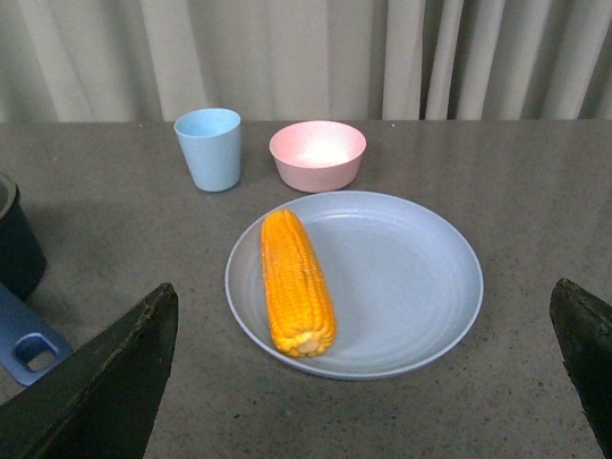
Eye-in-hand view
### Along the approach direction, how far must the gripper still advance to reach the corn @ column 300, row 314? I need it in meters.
0.168 meters or so.

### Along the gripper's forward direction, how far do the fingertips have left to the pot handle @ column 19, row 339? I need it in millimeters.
106 millimeters more.

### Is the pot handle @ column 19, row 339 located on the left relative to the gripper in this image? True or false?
True

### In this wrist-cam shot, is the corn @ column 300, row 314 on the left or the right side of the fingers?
Left, judging by the image.

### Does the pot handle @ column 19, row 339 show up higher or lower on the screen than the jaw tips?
In the picture, the pot handle @ column 19, row 339 appears lower than the jaw tips.

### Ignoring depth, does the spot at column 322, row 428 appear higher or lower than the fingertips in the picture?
The spot at column 322, row 428 is lower in the picture.

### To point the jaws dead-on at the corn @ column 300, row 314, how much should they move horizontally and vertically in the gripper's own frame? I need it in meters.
It's 0.027 meters to the left and 0.176 meters down in the gripper's frame.

